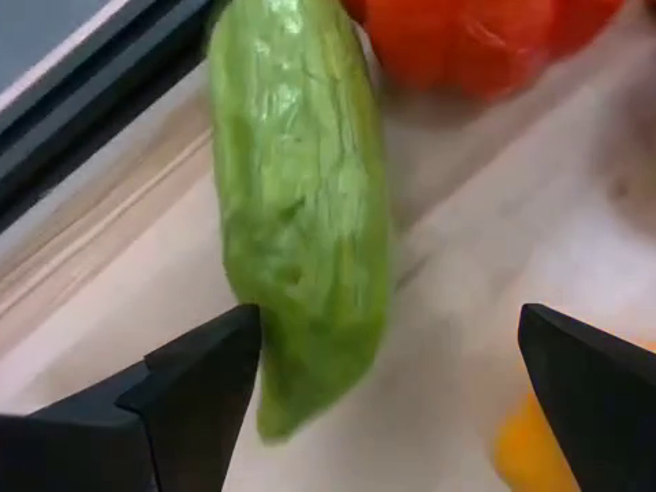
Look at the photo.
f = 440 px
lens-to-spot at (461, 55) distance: 0.112 meters.
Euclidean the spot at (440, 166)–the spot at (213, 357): 0.099 meters.
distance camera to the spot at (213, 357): 0.080 meters.
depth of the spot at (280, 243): 0.104 meters.
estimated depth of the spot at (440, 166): 0.146 meters.
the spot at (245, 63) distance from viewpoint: 0.113 meters.
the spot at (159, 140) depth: 0.163 meters.
